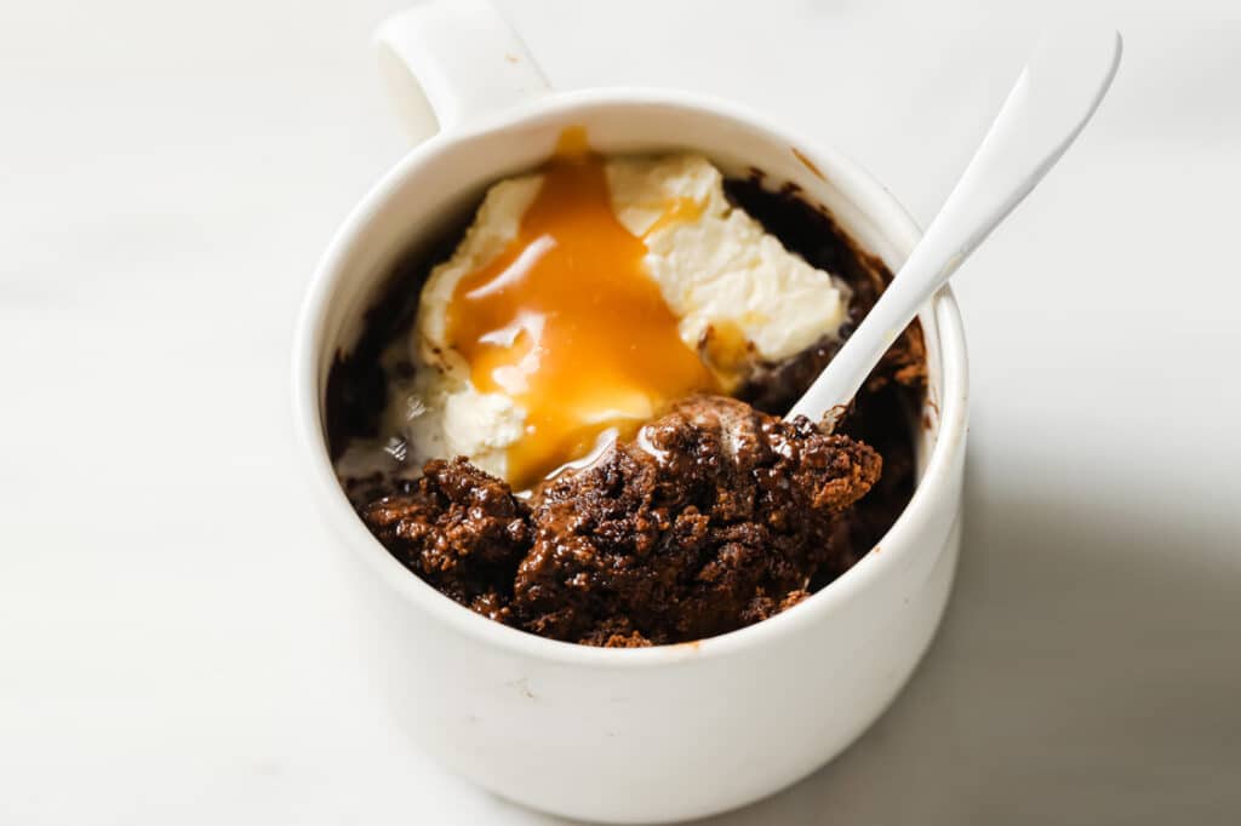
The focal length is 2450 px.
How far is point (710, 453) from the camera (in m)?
0.31
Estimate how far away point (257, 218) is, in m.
0.40
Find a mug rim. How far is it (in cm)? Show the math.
Pixel: (674, 653)
Endpoints: (297, 395), (967, 395)
Span in the image = 967 − 297 = 670 px
True span ≈ 8.4 cm
Distance = focal length × true span / span in the image = 2450 × 8.4 / 670 = 30.7 cm
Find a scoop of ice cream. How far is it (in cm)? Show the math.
Pixel: (686, 274)
Endpoints: (396, 401), (783, 248)
Span in the image = √((783 − 396)² + (401 − 248)²) = 416 px
True span ≈ 5.7 cm
Distance = focal length × true span / span in the image = 2450 × 5.7 / 416 = 33.6 cm
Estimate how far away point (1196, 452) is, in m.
0.37
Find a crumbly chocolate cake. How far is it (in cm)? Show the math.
Pixel: (659, 487)
Endpoints: (381, 537), (913, 432)
Span in the image = √((913 − 381)² + (537 − 432)²) = 542 px
True span ≈ 6.9 cm
Distance = focal length × true span / span in the image = 2450 × 6.9 / 542 = 31.2 cm
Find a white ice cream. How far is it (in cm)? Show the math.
Pixel: (686, 277)
Endpoints: (396, 394), (776, 241)
Span in the image = √((776 − 396)² + (394 − 241)²) = 410 px
True span ≈ 5.6 cm
Distance = focal length × true span / span in the image = 2450 × 5.6 / 410 = 33.5 cm
